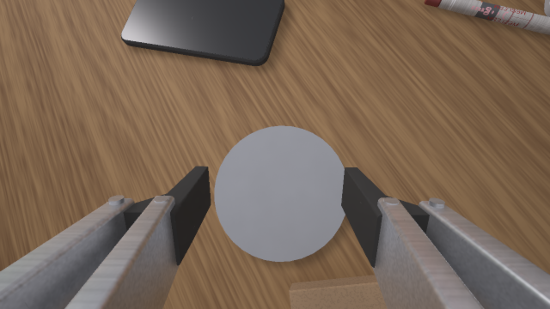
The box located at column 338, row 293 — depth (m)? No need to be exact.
0.15 m
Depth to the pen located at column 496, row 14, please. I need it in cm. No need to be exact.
20 cm
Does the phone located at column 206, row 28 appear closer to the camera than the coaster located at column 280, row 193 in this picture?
No
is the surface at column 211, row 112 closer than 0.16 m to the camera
No
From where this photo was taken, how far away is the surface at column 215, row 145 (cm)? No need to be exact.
22 cm
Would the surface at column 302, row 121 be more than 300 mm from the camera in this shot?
No
